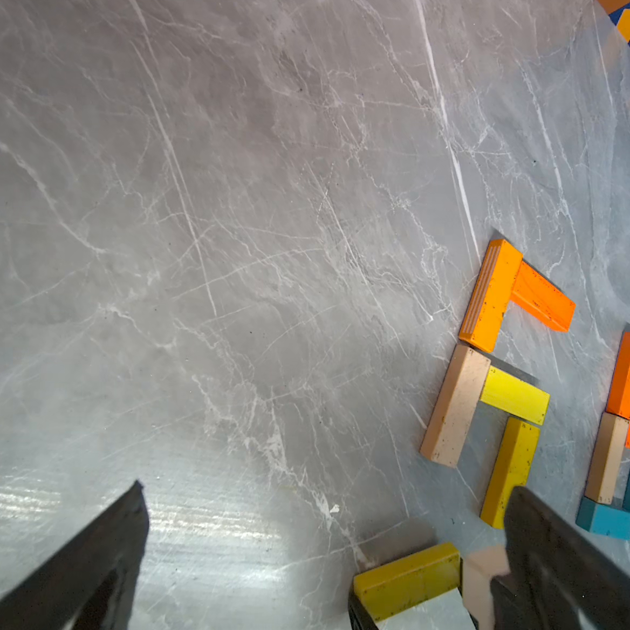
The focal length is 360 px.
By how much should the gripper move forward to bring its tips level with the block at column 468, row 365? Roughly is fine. around 177 mm
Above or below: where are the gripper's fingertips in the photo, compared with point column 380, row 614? above
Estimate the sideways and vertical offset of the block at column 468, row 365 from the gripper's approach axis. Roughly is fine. right: 112 mm, then down: 86 mm
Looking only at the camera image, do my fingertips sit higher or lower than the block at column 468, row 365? lower
